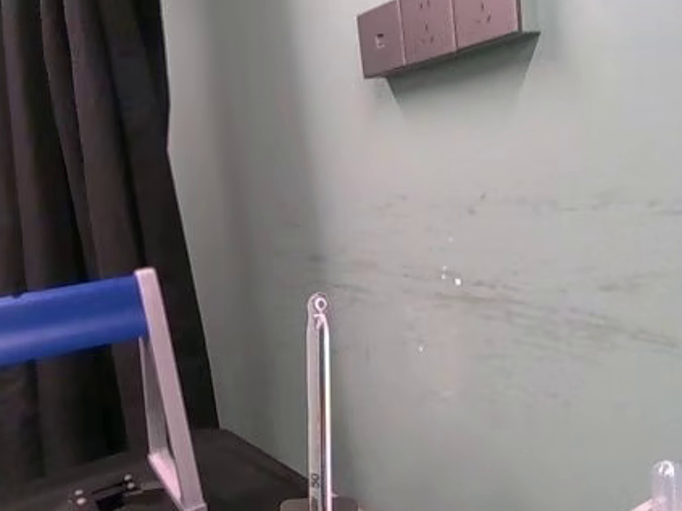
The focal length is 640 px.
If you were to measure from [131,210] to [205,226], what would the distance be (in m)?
0.473

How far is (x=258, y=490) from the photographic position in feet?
2.409

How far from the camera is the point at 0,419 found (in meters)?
1.149

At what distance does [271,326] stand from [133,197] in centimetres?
43.3

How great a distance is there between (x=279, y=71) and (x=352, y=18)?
0.216 meters

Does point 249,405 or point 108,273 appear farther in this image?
point 249,405

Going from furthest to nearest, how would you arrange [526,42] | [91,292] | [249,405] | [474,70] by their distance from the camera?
1. [249,405]
2. [474,70]
3. [526,42]
4. [91,292]

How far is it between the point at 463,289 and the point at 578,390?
0.196 metres

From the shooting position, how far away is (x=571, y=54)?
2.289 feet

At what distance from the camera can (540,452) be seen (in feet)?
2.656

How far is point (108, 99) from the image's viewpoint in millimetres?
989

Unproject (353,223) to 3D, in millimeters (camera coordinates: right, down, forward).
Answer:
(19, -51, 1039)

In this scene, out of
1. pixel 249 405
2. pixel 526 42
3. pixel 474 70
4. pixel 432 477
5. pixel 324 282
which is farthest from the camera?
pixel 249 405

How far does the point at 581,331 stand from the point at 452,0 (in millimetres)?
405

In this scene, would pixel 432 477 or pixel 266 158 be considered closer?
pixel 432 477

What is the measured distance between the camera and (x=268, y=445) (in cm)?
142.9

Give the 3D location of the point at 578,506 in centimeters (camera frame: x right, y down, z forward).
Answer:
(28.6, 30.5, 77.8)

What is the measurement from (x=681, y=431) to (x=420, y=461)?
432mm

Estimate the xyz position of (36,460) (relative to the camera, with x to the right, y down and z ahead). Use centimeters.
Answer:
(-59.8, 40.3, 117.6)

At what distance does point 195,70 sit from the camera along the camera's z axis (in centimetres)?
139.0

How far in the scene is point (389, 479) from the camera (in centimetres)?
108.2

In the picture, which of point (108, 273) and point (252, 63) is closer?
point (108, 273)

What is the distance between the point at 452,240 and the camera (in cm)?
87.2
